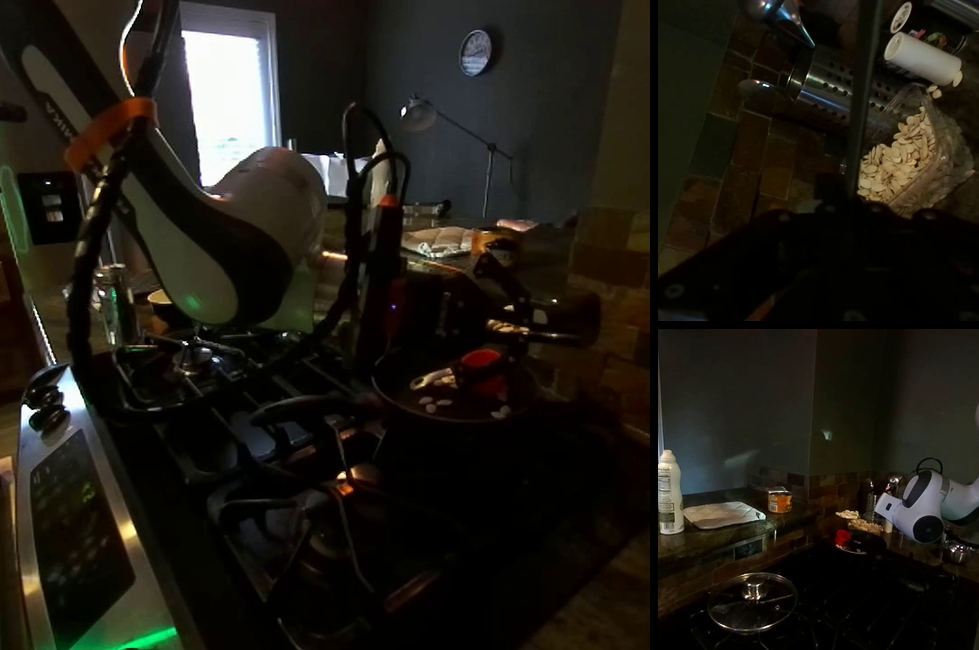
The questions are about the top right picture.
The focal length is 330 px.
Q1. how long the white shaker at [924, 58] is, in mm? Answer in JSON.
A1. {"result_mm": 98}

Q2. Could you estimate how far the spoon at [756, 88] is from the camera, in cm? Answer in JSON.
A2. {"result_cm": 44}

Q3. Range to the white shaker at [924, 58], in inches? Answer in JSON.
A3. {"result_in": 17}

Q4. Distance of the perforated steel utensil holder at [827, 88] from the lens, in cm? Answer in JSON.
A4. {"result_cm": 45}

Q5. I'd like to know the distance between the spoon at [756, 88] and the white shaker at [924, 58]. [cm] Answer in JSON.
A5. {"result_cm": 22}

